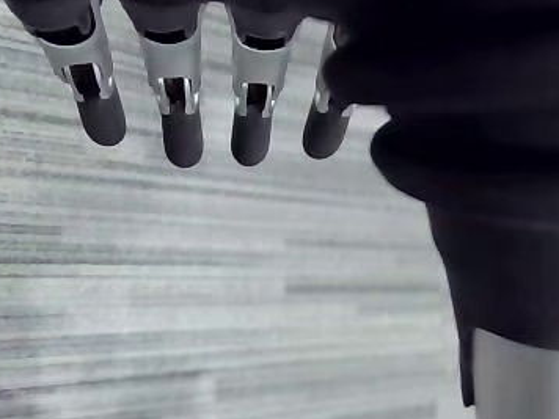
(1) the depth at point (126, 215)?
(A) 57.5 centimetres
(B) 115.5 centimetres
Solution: (A)
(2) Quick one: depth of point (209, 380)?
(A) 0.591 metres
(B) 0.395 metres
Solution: (A)
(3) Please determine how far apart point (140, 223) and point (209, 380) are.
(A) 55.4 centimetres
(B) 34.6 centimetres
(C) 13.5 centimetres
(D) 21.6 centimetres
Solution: (D)
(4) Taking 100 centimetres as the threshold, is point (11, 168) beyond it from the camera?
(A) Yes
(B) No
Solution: (B)
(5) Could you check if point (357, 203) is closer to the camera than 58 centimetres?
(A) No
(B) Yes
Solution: (A)
